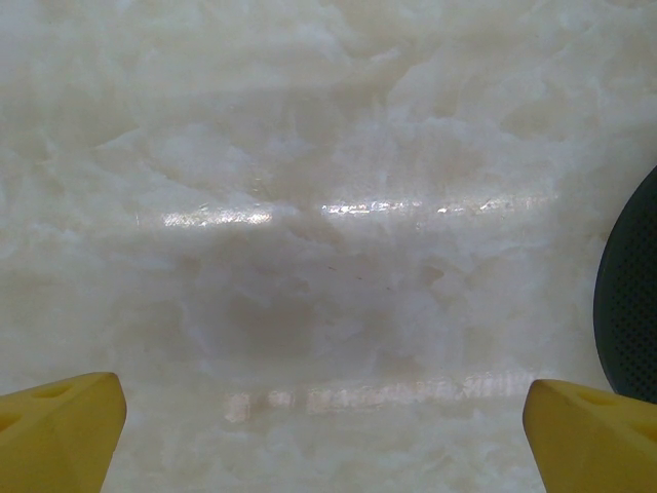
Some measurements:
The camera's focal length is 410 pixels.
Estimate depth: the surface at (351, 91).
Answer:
7.5 in
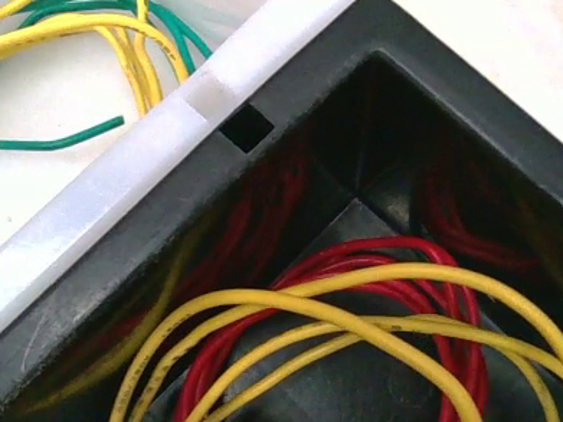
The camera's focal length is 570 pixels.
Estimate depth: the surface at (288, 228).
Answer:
5.4 in
